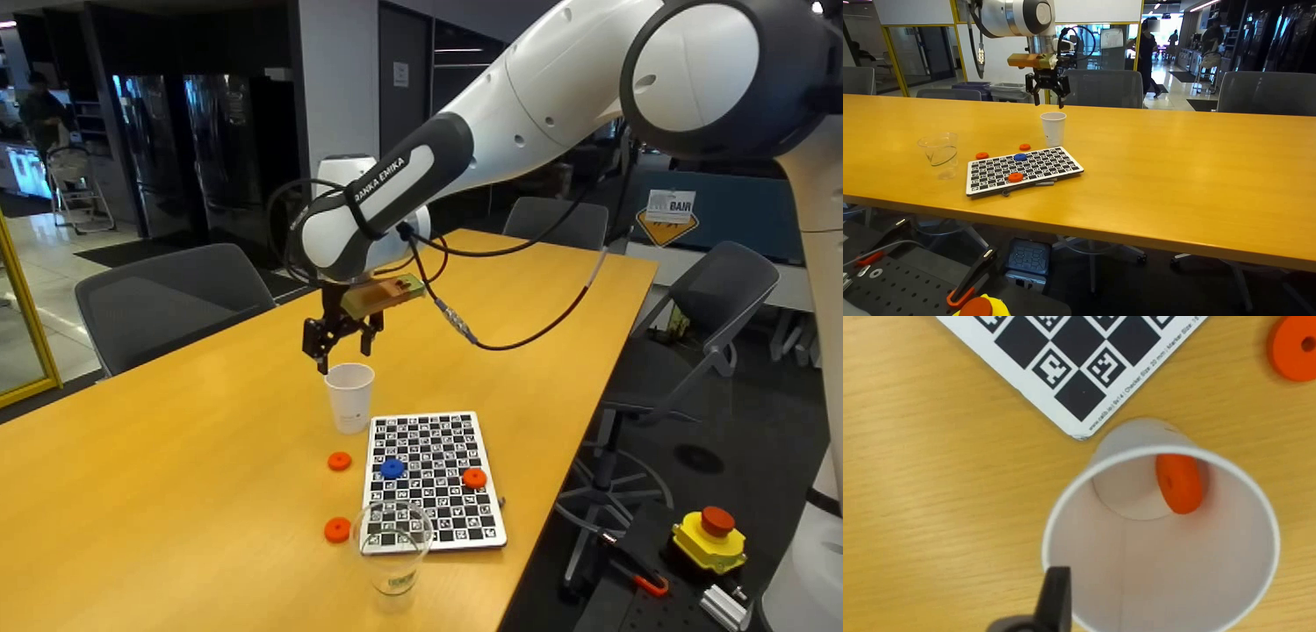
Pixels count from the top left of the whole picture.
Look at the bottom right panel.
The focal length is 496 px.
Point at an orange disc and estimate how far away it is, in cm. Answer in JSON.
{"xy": [1179, 485], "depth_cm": 26.1}
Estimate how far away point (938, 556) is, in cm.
31.3
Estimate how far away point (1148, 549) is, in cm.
27.2
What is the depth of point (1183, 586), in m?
0.236
